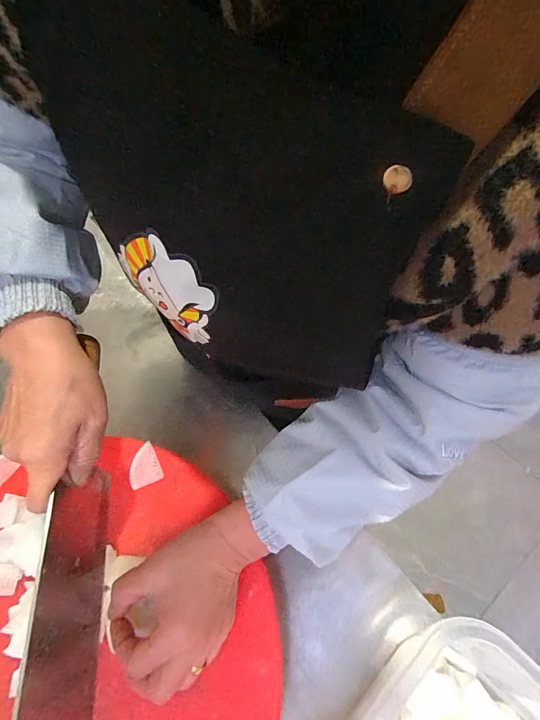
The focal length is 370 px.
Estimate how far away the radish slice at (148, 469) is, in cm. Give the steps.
Edge pixels: (143, 443), (158, 481)
Actual span: about 4.4 cm
Span in the image = sqrt((158 - 143)^2 + (481 - 443)^2) = 41 px
Depth = focal length * actual span / span in the image = 370 * 4.4 / 41 = 39.7 cm
